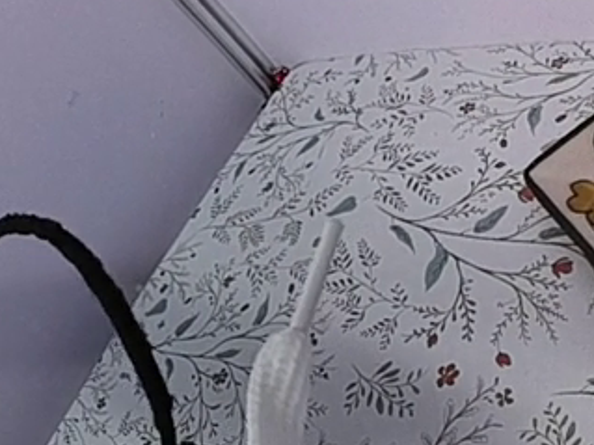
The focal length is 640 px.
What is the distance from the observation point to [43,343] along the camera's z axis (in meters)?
0.69

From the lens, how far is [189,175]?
2.626 feet

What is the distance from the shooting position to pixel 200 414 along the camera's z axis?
51.2 centimetres

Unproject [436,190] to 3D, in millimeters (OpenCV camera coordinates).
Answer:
(114, -27, 511)

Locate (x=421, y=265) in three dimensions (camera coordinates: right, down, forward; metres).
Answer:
(0.094, 0.031, 0.472)

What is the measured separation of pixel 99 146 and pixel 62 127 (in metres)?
0.05

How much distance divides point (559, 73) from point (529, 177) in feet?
0.44

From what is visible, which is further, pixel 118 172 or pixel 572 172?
pixel 118 172

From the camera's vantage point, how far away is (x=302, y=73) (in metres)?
0.77

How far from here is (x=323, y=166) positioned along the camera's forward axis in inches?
24.60

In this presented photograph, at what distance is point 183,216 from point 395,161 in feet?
1.10

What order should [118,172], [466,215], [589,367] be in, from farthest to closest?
[118,172] > [466,215] > [589,367]

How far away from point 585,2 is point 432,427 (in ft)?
1.21

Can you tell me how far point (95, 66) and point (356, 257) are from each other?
39.4cm

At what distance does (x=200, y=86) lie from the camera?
2.609 feet

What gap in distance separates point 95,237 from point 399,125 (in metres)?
0.37

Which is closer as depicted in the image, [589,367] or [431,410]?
[589,367]

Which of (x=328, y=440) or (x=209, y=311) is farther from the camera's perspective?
(x=209, y=311)

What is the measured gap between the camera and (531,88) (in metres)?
0.52

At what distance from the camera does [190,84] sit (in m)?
0.79

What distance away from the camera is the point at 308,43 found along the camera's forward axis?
29.74 inches

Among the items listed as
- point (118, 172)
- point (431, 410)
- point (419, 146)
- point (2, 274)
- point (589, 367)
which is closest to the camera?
point (589, 367)

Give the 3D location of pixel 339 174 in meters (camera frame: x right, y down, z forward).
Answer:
(0.040, -0.046, 0.601)
